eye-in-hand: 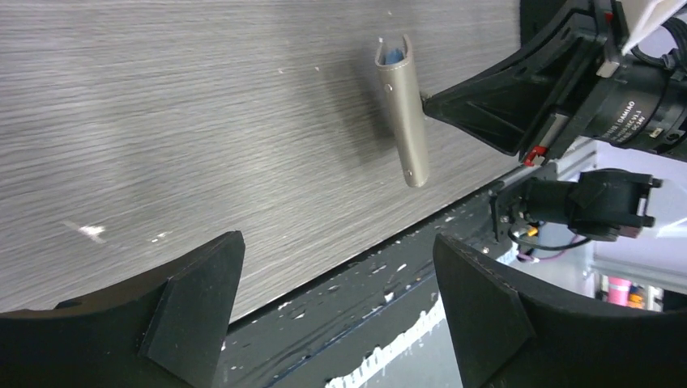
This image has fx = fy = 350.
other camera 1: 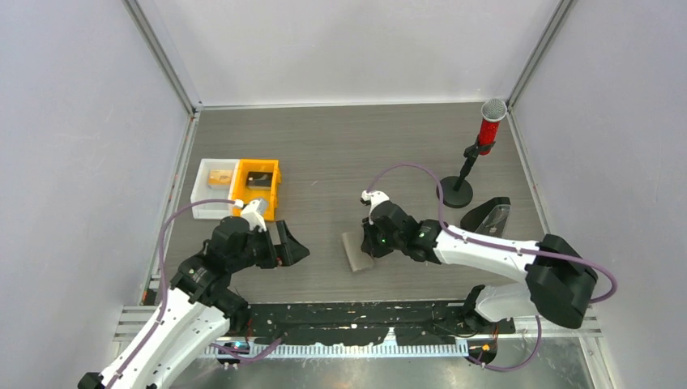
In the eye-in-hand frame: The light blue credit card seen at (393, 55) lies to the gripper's right.
